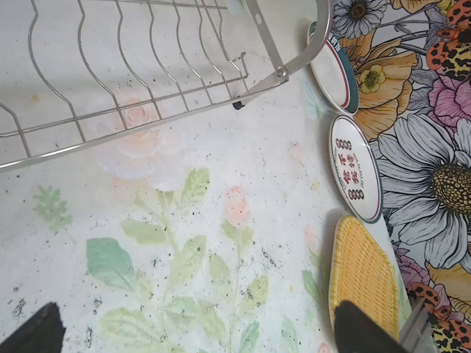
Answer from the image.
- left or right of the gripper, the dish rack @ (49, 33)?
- left
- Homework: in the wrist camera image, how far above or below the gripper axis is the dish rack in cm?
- 7.0 centimetres up
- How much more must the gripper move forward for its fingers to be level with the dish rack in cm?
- 20.1 centimetres
